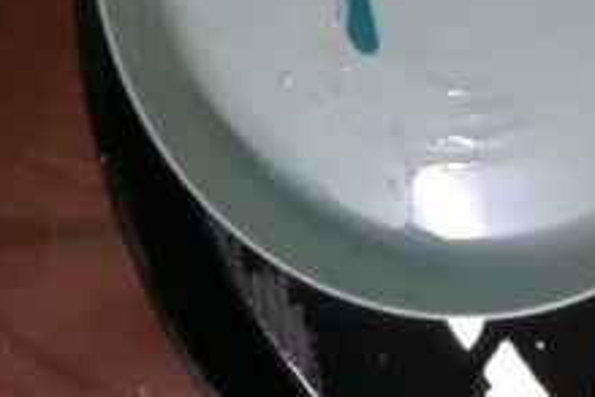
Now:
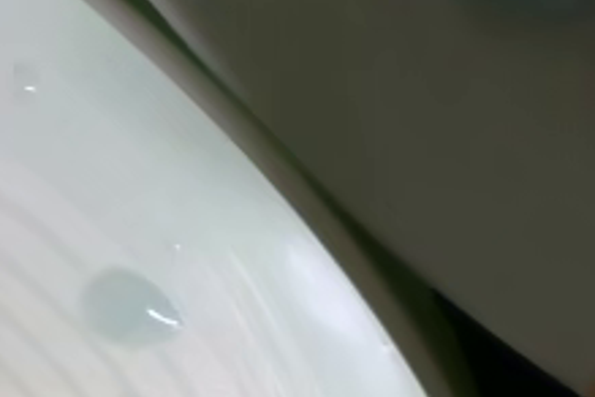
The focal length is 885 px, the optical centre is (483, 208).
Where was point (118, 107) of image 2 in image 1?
out of view
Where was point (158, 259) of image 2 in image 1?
out of view
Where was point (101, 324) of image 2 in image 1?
out of view
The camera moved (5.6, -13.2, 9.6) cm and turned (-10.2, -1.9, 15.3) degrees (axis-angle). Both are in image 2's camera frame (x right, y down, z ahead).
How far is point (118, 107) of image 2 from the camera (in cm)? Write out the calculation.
Same point in image 1: out of view, so can't triangulate
Depth by eye: about 8.1 cm
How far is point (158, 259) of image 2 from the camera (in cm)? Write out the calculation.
Same point in image 1: out of view, so can't triangulate
Depth by eye: about 9.1 cm
